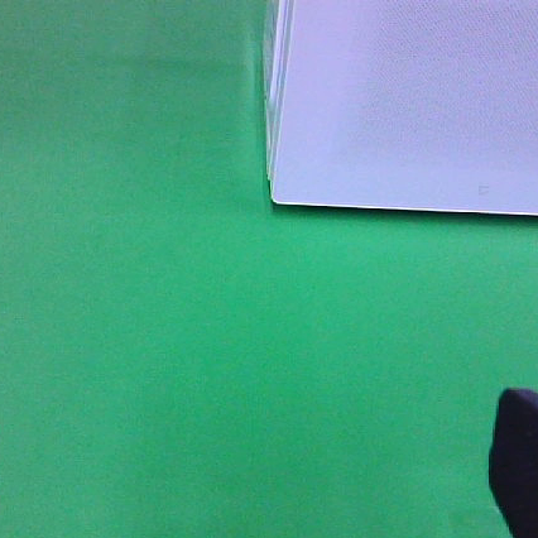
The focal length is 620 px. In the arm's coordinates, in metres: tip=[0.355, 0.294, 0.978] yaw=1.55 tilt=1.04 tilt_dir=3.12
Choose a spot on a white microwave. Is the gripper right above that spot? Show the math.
White microwave: pixel (461, 101)
Going straight down, the gripper lands: below the picture
Offset right in the picture ≈ 0.164 m
Offset up in the picture ≈ 0.333 m
Picture right, in the arm's axes = (cos(yaw), sin(yaw)) = (cos(1.55), sin(1.55)) = (0.021, 1.000)
Picture up, in the arm's axes = (-sin(yaw), cos(yaw)) = (-1.000, 0.021)
Move = offset right × picture right + offset up × picture up = 0.164 × (0.021, 1.000) + 0.333 × (-1.000, 0.021) = (-0.330, 0.171) m
New position = tip + move = (0.355, 0.294) + (-0.330, 0.171) = (0.025, 0.465) m
Distance to move = √((-0.330)² + 0.171²) = 0.372 m
Lined up (within 0.02 m)? 0.372 ≥ 0.02, so no
